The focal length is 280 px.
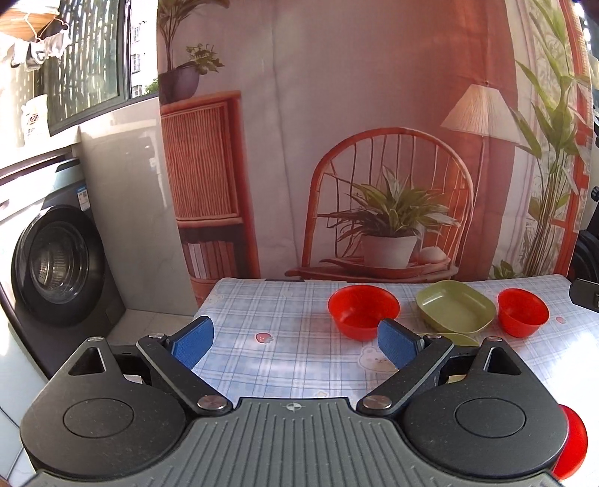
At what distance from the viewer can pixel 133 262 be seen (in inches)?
47.22

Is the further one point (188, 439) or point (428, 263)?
point (428, 263)

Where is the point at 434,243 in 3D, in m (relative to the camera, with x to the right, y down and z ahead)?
(0.355, -0.023, 0.646)

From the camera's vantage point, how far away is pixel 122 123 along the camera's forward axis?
0.906 metres

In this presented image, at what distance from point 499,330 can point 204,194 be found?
69.4 cm

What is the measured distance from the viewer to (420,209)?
60.6 centimetres

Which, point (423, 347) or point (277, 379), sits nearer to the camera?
point (423, 347)

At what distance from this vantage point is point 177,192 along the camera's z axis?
0.632 meters

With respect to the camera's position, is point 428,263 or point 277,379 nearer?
point 277,379

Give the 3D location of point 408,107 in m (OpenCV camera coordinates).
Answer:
(0.243, -0.308, 0.502)

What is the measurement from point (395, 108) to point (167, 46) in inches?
21.13

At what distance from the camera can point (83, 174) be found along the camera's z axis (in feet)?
3.217

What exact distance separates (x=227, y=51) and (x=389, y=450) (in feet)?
2.158

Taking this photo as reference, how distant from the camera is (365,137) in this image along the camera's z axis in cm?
54.5

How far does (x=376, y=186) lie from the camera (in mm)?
591

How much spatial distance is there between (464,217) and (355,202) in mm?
289

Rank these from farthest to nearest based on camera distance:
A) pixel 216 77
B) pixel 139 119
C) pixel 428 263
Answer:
pixel 139 119
pixel 428 263
pixel 216 77

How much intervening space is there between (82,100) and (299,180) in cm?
149.3

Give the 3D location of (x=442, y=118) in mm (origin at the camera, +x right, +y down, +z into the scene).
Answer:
(326, -294, 501)

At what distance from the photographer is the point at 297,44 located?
463 mm

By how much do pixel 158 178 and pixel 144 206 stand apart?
0.152m

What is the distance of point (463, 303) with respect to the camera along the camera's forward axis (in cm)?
47.8

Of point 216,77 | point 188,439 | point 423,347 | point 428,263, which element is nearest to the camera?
point 188,439
